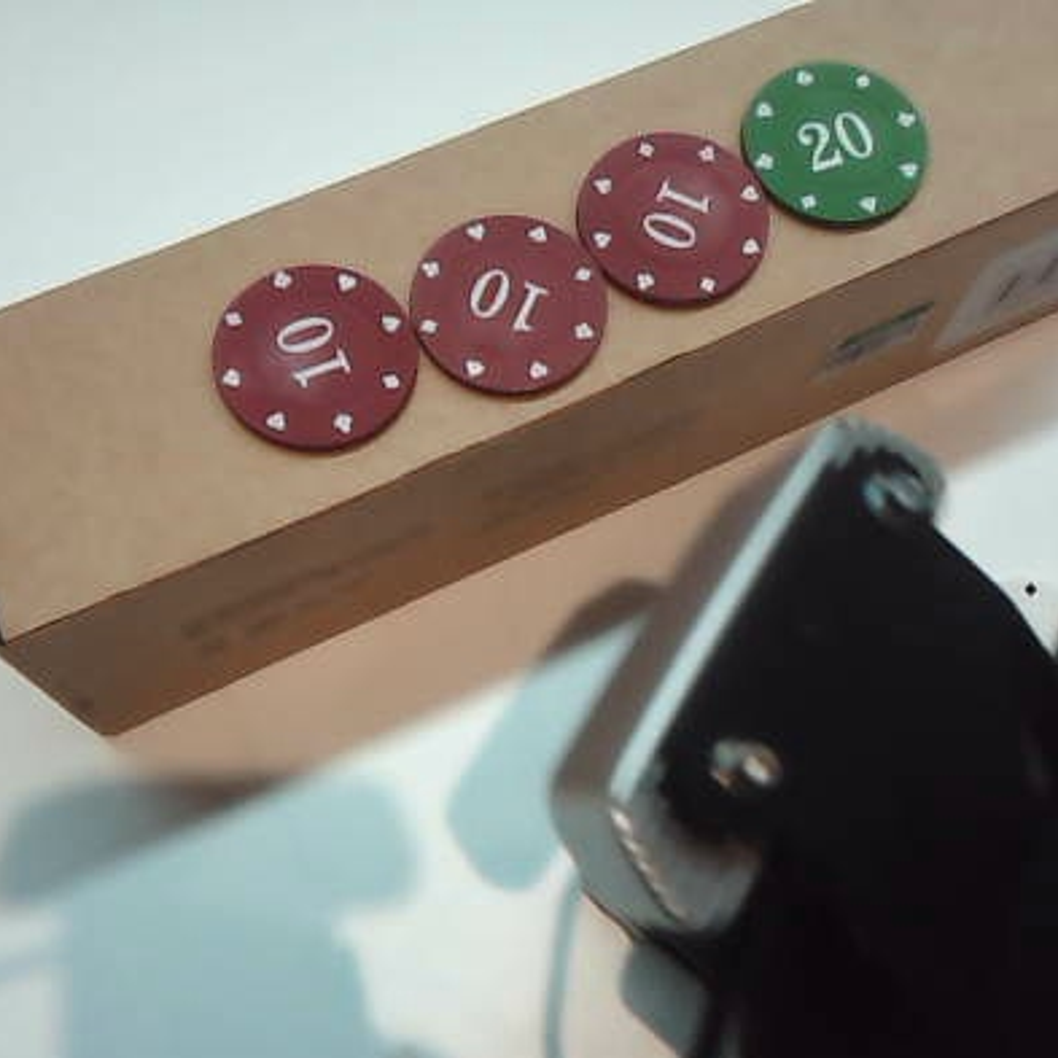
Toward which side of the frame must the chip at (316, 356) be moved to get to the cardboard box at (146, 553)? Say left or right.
left
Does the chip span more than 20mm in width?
yes
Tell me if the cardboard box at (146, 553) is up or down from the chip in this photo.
down
